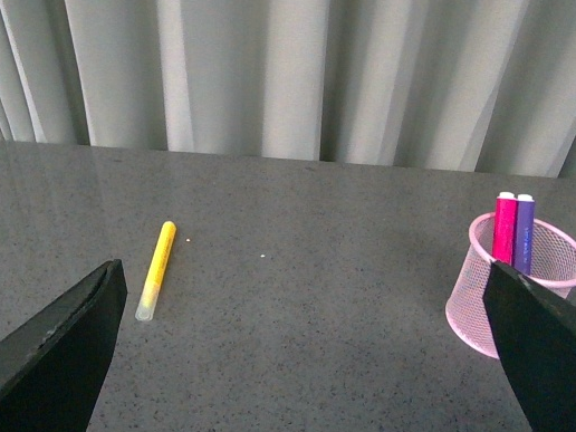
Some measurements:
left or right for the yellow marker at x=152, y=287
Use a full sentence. Compared with the jaws, the yellow marker at x=152, y=287 is off to the left.
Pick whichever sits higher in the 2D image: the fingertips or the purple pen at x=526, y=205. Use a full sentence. The purple pen at x=526, y=205 is higher in the 2D image.
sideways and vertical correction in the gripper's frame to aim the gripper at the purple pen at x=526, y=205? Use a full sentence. The sideways and vertical offset from the gripper's axis to the purple pen at x=526, y=205 is 21 cm to the right and 12 cm down.
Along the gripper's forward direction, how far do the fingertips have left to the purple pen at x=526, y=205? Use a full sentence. Depth-wise, along the approach, the purple pen at x=526, y=205 lies in front of the fingers by 23 cm.
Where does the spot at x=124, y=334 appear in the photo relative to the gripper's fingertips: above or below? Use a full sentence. The spot at x=124, y=334 appears below the gripper's fingertips in the photo.
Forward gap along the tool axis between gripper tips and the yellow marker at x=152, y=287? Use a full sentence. Projected onto the approach axis, the distance from the fingertips to the yellow marker at x=152, y=287 comes to 24 cm.
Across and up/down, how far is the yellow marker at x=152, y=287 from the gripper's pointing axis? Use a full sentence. To center the yellow marker at x=152, y=287 on the tool axis, the gripper moves 11 cm to the left and 23 cm down.
